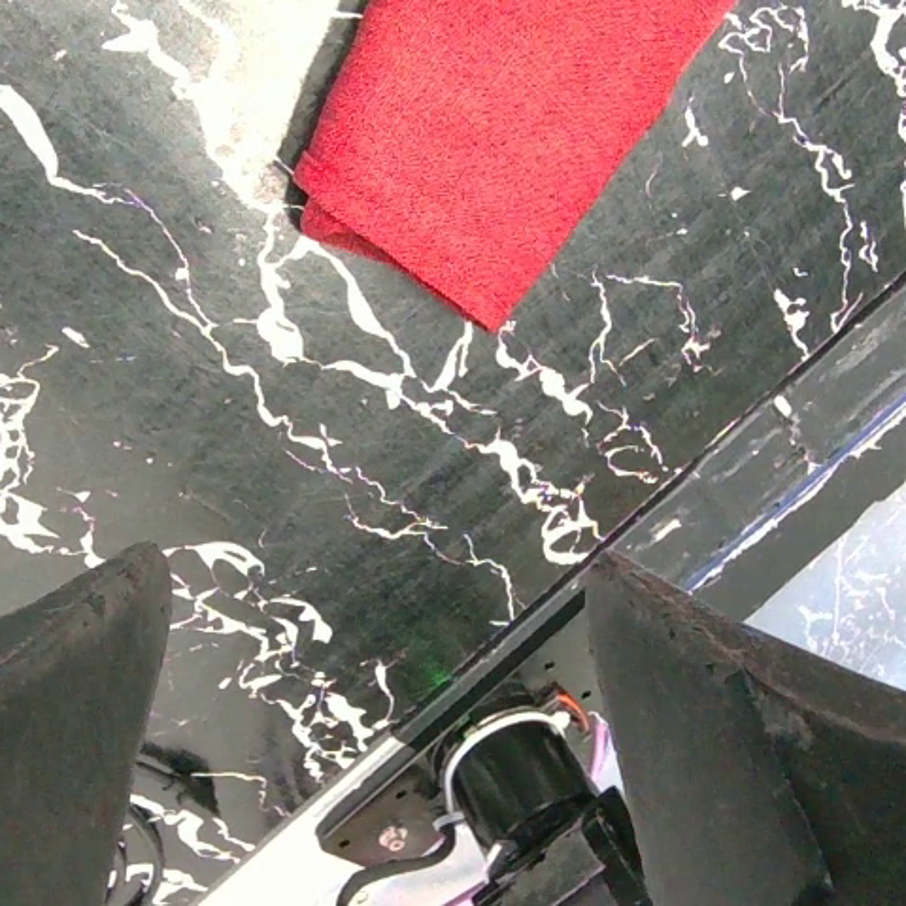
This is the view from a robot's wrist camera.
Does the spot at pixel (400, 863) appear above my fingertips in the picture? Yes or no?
no
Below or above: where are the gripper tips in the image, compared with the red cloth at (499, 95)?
below
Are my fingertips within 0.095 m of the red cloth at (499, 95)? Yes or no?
no
